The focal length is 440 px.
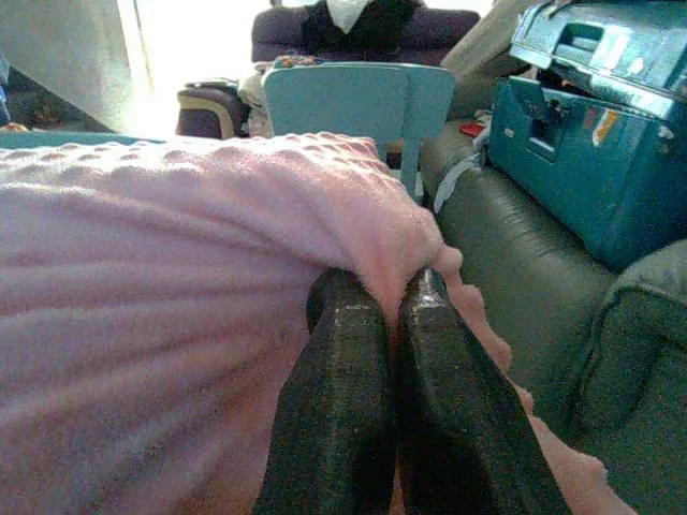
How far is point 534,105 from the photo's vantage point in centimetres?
78.2

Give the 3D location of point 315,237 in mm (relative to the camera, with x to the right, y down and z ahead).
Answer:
(-6, -4, 97)

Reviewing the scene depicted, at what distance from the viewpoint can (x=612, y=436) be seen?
19.76 inches

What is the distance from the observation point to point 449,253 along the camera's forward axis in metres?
0.114

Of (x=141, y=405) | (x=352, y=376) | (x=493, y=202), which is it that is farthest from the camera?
(x=493, y=202)

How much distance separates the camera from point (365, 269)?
88 mm

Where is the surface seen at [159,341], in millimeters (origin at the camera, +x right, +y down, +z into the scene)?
(-39, 18, 92)

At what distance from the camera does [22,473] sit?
0.246 feet

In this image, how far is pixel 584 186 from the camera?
60.7 cm

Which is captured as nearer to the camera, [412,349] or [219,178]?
[412,349]

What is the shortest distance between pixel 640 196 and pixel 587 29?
12.76 inches

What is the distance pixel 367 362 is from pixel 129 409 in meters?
0.049

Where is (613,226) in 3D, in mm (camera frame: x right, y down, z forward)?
(326, -33, 534)

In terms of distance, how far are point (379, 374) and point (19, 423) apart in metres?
0.064

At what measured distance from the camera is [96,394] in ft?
0.268

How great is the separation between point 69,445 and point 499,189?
922 millimetres

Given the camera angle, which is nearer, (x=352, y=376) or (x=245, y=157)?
(x=352, y=376)

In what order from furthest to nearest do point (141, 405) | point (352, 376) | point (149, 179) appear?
point (149, 179), point (141, 405), point (352, 376)

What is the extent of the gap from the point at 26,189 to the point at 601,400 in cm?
56.8

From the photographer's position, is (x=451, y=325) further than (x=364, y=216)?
No

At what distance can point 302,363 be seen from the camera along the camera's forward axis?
0.068 m

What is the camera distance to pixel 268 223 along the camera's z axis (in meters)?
0.099
